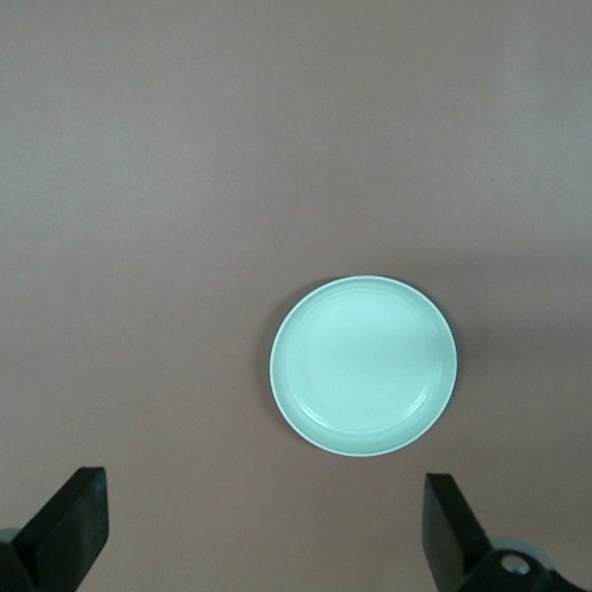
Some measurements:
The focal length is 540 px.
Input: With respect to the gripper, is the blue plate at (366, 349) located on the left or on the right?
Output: right
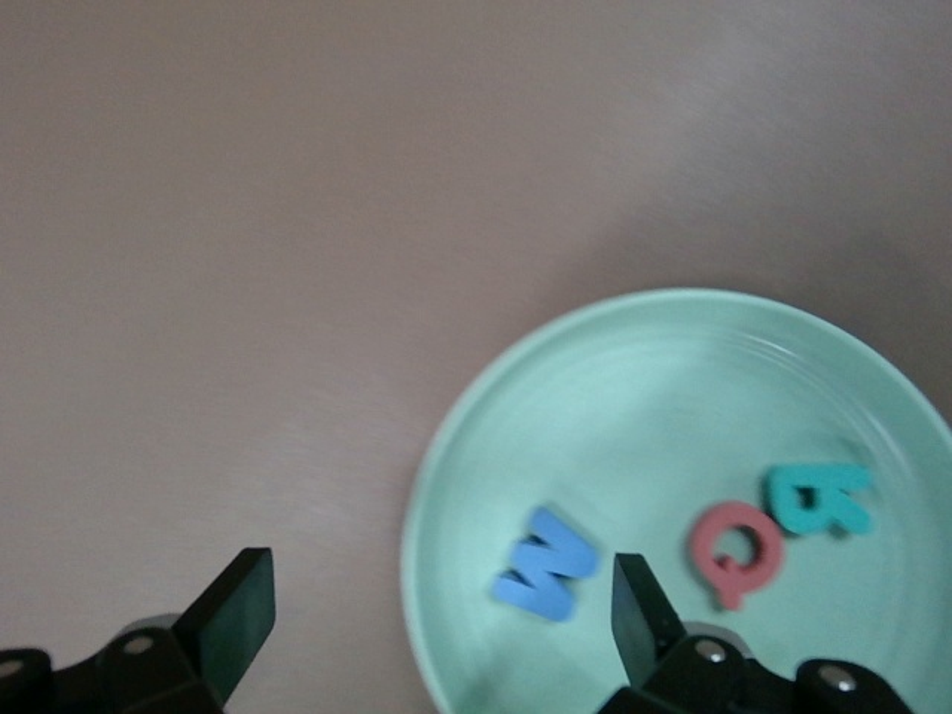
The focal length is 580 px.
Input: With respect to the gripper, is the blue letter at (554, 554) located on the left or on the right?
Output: right
